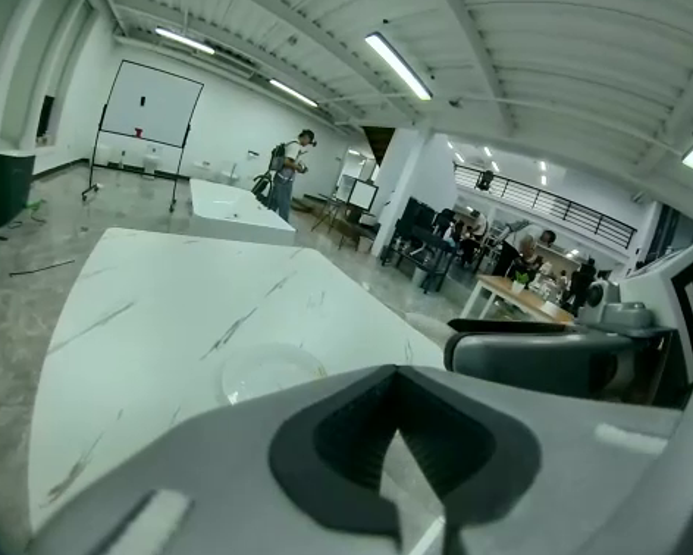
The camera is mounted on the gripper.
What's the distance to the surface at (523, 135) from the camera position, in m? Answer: approx. 2.089m
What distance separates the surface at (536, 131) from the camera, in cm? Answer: approx. 194.2cm
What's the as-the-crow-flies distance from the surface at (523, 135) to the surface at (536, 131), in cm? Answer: approx. 20.5cm
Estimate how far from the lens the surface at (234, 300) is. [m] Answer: approx. 0.471m
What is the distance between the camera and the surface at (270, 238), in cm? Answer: approx. 174.3cm
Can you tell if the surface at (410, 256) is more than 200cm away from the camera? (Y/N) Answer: Y
